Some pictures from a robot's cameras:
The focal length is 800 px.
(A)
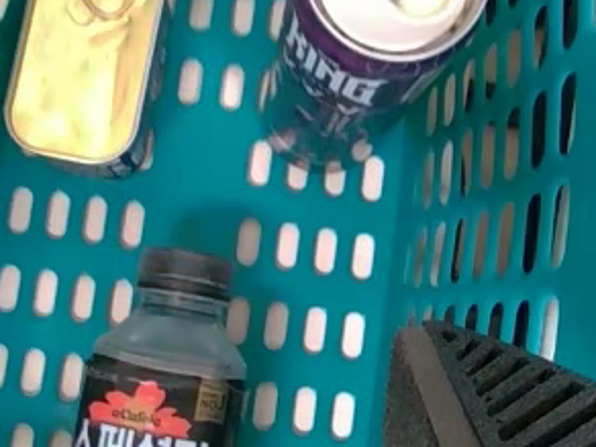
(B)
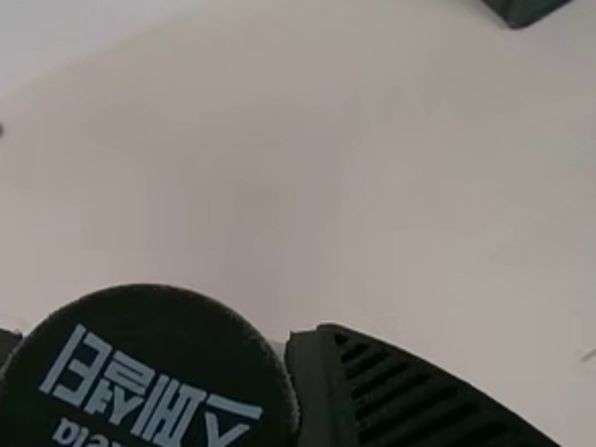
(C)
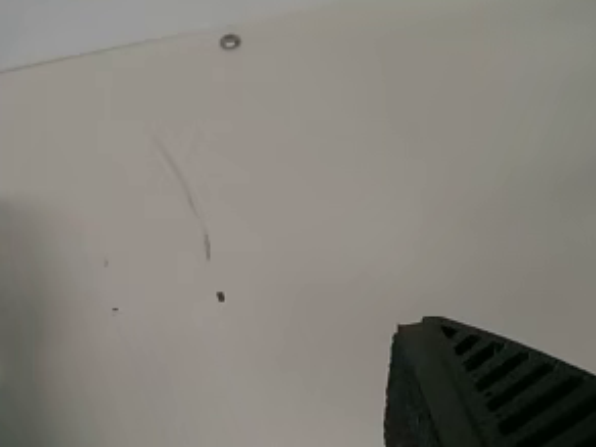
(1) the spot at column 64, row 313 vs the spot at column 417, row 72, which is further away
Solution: spot at column 417, row 72
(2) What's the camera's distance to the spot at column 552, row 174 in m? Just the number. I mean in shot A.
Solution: 0.249
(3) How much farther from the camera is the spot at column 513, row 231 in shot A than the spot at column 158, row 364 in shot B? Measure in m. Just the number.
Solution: 0.171
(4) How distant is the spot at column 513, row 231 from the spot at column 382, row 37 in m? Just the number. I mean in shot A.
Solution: 0.080
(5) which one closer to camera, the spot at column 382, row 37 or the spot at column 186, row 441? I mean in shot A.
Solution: spot at column 382, row 37
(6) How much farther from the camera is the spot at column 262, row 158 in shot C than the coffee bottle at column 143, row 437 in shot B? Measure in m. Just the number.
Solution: 0.394
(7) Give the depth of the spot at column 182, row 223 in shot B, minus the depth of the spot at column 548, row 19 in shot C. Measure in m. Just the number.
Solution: -0.108
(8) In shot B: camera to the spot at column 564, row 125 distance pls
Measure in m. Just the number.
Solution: 0.505
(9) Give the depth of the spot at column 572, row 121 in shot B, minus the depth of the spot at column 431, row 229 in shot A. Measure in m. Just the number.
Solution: 0.166
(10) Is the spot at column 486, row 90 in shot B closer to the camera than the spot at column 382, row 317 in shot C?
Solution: Nope
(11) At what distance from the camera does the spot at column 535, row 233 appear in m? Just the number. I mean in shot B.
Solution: 0.467
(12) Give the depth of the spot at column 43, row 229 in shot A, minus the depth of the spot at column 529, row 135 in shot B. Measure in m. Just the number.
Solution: -0.130
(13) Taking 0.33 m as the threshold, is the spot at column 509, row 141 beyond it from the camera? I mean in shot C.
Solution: Yep
